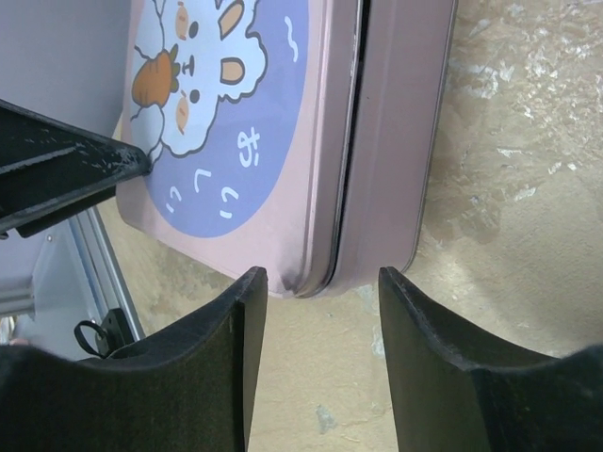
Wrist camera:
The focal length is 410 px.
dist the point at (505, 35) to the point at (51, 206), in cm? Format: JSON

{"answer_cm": 22.1}

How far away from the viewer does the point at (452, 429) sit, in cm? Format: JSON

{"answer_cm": 6.2}

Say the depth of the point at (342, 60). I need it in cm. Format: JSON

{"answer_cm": 13.8}

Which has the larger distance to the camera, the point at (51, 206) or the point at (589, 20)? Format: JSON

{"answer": "point at (51, 206)"}

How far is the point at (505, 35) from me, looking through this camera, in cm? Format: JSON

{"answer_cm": 16.0}

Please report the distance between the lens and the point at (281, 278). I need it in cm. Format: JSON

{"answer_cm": 15.9}

